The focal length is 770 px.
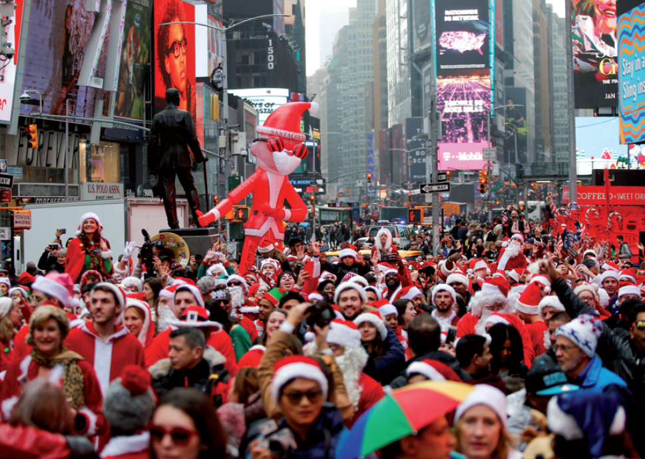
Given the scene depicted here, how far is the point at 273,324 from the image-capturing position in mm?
5359

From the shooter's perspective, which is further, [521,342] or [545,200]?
[545,200]

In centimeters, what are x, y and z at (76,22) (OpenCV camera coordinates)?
(-1130, -951, 3541)

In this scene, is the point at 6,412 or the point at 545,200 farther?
the point at 545,200

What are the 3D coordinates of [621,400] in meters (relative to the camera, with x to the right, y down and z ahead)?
(1.58, 0.91, 4.09)

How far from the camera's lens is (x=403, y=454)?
3.19m

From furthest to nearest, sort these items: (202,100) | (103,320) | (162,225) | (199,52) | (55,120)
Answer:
(199,52) → (202,100) → (55,120) → (162,225) → (103,320)

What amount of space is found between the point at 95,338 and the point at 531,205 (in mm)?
51451

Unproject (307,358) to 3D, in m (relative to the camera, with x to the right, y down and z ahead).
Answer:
(-0.07, 0.64, 3.81)

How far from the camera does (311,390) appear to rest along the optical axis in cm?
362

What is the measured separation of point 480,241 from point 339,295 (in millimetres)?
13452

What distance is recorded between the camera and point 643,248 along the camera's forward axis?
45.8 feet

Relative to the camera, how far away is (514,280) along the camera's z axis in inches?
390

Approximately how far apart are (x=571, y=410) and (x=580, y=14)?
1923 inches

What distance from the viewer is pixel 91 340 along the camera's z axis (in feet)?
16.3

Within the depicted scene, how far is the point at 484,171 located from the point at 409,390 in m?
39.2

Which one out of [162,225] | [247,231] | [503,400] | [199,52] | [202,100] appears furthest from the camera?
[199,52]

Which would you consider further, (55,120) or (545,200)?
(545,200)

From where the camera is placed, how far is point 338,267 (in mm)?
10422

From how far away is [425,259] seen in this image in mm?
16781

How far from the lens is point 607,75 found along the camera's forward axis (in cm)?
4600

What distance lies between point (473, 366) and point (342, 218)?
50.6 m

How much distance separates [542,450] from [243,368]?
5.59 ft
